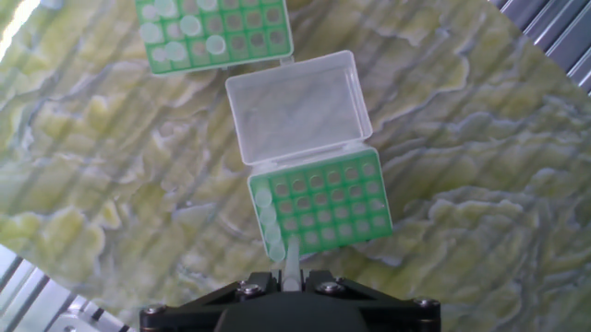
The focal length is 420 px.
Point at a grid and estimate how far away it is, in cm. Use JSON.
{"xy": [201, 35], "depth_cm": 34.7}
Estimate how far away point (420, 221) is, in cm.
54.0
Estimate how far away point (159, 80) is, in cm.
48.6
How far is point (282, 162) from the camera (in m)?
0.391
